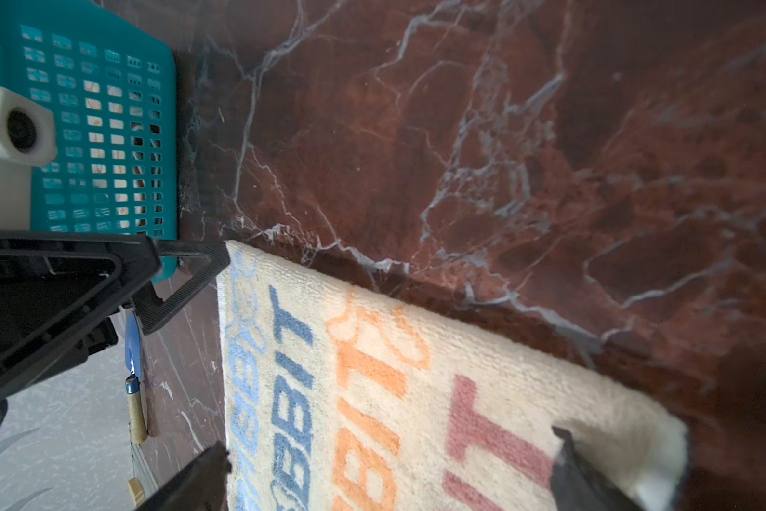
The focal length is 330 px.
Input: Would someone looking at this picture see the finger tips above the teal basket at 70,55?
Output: Nope.
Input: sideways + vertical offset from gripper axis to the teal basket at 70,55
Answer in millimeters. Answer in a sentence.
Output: Aligning the claw with the teal basket at 70,55 in the gripper frame takes 207 mm to the left and 113 mm up.
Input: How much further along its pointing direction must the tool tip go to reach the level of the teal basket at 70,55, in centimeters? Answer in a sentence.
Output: In the pointing direction, the distance still to close between the jaws and the teal basket at 70,55 is 19.8 cm.
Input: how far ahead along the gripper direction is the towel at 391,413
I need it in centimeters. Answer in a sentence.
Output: Projected onto the approach axis, the distance from the fingertips to the towel at 391,413 comes to 4.0 cm.
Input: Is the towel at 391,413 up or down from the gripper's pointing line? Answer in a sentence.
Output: In the gripper's own frame, the vertical direction toward the towel at 391,413 is down.
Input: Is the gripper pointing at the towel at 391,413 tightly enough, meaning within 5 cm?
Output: yep
